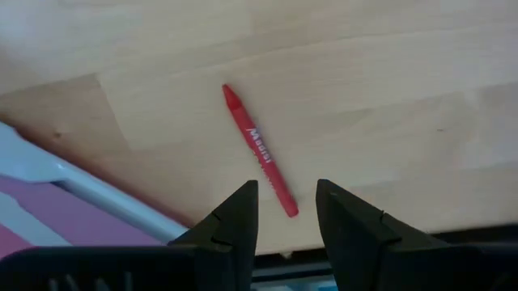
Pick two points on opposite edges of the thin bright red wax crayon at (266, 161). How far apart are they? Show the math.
Actual size ≈ 9.3 cm
Opposite edges: (223, 84), (296, 215)
Size in the image = √((296 - 223)² + (215 - 84)²) = 150 px
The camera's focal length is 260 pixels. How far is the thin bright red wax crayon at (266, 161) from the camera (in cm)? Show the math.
Distance = focal length · actual size / size in the image = 260 · 9.3 / 150 = 16.1 cm
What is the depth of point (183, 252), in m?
0.035
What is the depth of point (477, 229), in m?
0.174
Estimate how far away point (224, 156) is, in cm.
15.9
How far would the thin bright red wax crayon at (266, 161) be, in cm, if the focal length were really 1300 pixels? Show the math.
Distance = focal length · actual size / size in the image = 1300 · 9.3 / 150 = 80.6 cm
